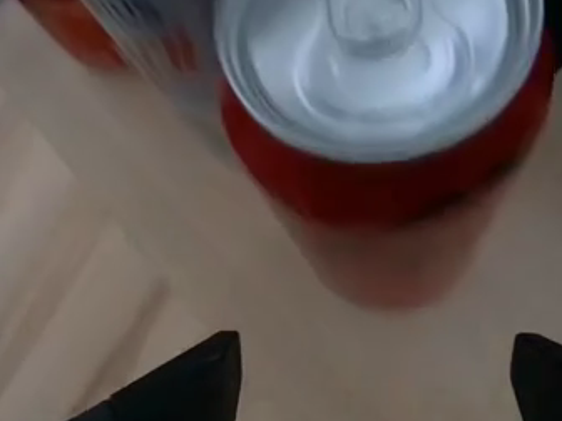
In the wrist cam view, is the can at (385,52) up or down from where the gripper points, and by how much? Give it in centimeters. -> up: 5.8cm
Depth estimate for the can at (385,52), please. Give it in centimeters. -> around 8.7cm
